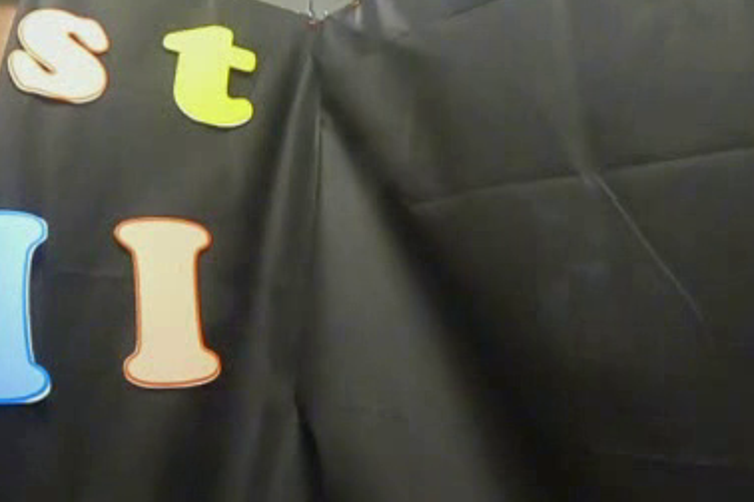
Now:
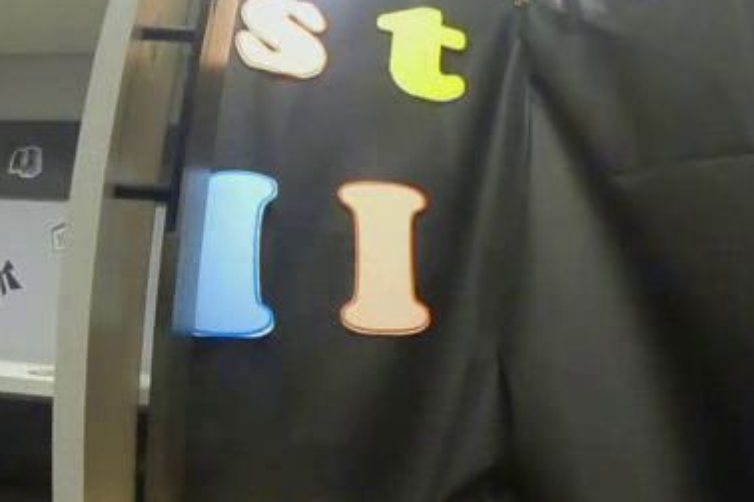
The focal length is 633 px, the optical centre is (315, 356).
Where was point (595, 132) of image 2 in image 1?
[391, 157]
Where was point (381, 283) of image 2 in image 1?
[166, 331]
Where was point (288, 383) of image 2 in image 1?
[70, 450]
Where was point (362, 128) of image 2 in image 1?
[141, 159]
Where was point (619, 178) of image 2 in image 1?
[419, 205]
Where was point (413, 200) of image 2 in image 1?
[197, 236]
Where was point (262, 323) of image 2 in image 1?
[37, 385]
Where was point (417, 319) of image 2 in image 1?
[208, 368]
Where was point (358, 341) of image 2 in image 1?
[143, 397]
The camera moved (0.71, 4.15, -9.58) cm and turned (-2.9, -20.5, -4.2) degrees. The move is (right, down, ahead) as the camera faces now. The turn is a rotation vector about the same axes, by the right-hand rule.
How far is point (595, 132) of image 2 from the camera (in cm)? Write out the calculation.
Match in image 1: (391, 157)
Lens distortion: too large to triangulate
Depth: about 97.1 cm
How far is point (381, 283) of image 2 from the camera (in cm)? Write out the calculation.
Match in image 1: (166, 331)
Lens distortion: too large to triangulate
Depth: about 108.9 cm
